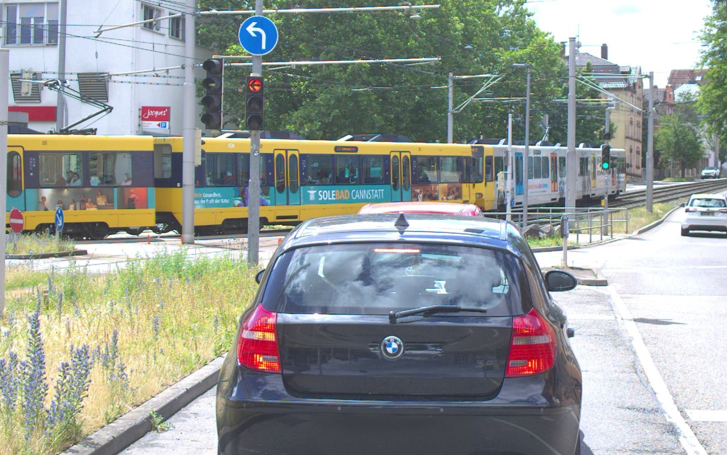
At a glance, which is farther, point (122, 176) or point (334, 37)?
point (334, 37)

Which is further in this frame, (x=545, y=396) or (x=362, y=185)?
(x=362, y=185)

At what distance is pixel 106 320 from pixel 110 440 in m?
6.58

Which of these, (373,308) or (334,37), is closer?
(373,308)

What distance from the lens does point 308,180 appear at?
5192 cm

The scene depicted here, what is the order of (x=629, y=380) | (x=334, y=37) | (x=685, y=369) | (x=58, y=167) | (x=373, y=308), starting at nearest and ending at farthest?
(x=373, y=308)
(x=629, y=380)
(x=685, y=369)
(x=58, y=167)
(x=334, y=37)

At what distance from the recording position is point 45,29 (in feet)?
237

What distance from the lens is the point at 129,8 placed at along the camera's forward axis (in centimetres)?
7078

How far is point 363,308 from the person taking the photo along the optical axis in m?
6.64

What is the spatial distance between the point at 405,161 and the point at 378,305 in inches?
1947

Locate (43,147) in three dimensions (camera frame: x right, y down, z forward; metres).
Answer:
(-10.15, -2.51, 44.39)

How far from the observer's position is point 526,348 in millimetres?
6579

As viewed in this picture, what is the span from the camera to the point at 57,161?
44628 mm

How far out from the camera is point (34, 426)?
723cm

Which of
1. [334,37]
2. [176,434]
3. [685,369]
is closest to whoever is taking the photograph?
[176,434]

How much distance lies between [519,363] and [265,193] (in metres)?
44.0

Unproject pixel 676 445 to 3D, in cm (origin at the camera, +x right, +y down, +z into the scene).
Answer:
(198, 137, 890)

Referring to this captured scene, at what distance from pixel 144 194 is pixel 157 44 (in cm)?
2668

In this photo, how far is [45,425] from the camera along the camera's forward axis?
7.90m

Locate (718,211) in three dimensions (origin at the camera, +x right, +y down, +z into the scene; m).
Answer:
(12.09, -0.55, 47.77)

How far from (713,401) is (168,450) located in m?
4.51

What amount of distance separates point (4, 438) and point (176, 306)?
857 centimetres

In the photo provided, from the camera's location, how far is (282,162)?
50.7 meters
